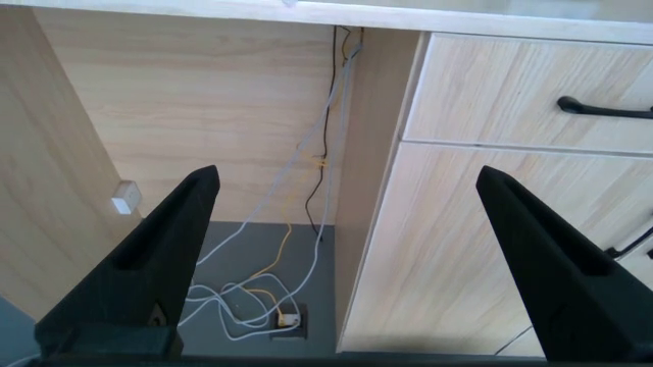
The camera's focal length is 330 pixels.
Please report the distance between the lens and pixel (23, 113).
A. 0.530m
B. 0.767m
B
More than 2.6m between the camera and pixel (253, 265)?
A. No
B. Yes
A
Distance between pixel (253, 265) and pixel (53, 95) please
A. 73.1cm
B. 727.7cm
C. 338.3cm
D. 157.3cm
A
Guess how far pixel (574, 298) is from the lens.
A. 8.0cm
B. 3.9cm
A
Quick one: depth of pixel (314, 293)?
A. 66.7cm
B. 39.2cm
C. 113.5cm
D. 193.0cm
C
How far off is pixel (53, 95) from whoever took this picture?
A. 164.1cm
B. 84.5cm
B
